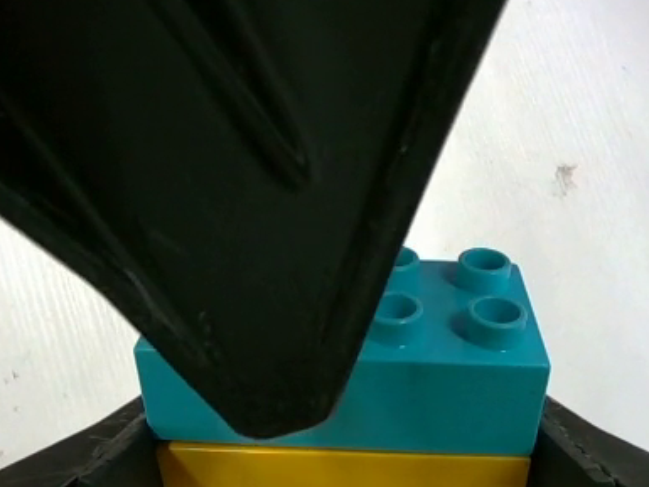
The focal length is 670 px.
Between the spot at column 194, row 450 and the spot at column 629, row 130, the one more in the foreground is the spot at column 194, row 450.
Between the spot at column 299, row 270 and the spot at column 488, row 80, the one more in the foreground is the spot at column 299, row 270.
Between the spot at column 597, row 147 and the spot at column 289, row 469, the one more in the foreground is the spot at column 289, row 469.
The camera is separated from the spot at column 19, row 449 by 29.7 centimeters.
